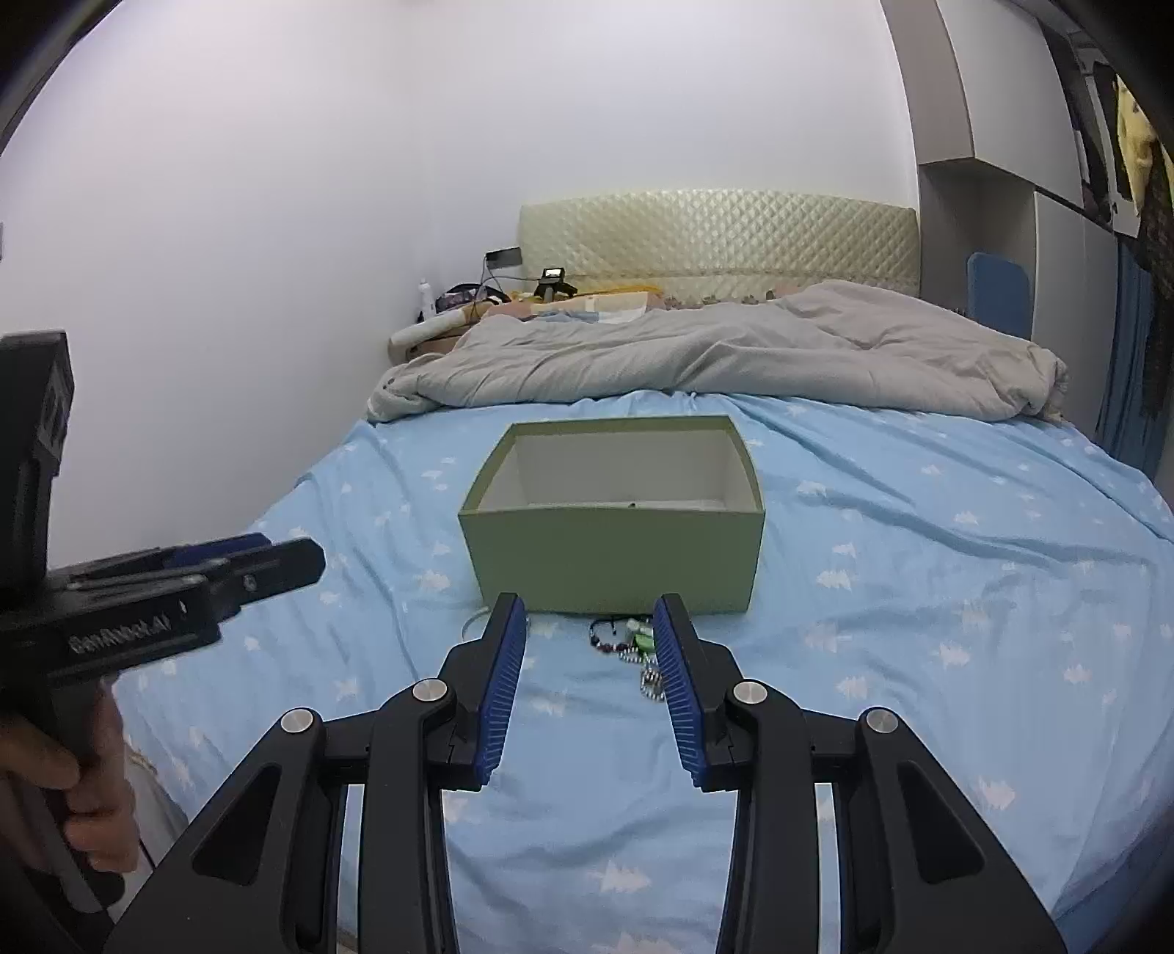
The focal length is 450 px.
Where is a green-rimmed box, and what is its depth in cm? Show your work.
Position in the image: (609, 514)
Edges: (459, 519), (764, 513)
Apparent size = sqrt((764 - 459)^2 + (519 - 513)^2) = 305 px
Actual size: about 23.0 cm
Distance = focal length * actual size / apparent size = 450 * 23.0 / 305 = 33.9 cm
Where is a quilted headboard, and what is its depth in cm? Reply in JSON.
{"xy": [723, 243], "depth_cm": 153.8}
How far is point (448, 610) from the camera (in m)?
0.401
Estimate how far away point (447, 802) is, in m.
0.232
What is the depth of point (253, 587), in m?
0.122
